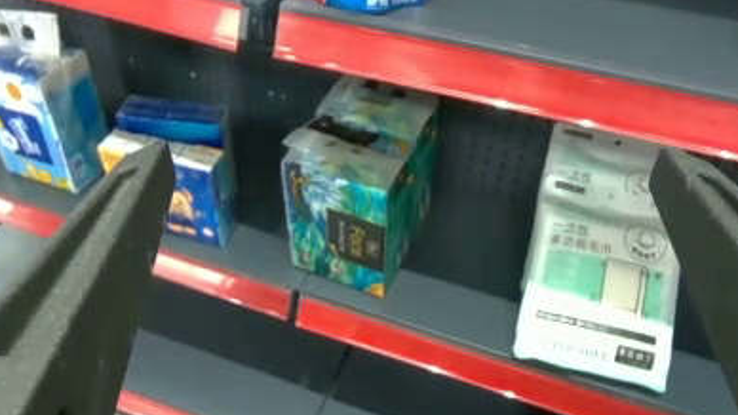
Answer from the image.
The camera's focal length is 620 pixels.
Please identify which of the point at (290, 117) and the point at (18, 12) is nearest the camera.
point at (18, 12)
I want to know how far the point at (630, 276) is from the camera. Use cm. Number only.
72.8
For this image, determine the depth of the point at (331, 398). Use cm. Number only.
105.2
Depth of the point at (213, 10) from the viewer, in cm? Number only.
53.3
What distance is there between the point at (18, 12) and the point at (213, 10), in cm? Number only.
41.3
For this image, is the camera closer to the point at (718, 12) or not, when compared with the point at (221, 198)? Write 1 for yes and 0 for no.
1
Now find how far the point at (331, 398) is from the point at (630, 276). Use cm. Number only.
54.5
